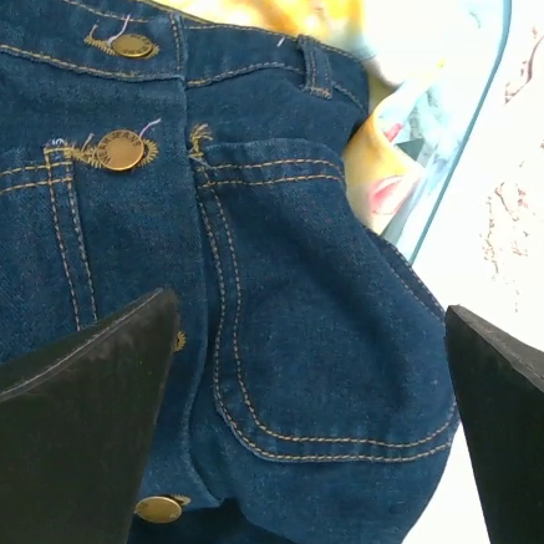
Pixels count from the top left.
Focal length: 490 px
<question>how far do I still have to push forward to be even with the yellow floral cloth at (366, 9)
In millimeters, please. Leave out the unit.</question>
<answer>171</answer>
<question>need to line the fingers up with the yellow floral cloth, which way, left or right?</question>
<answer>right</answer>
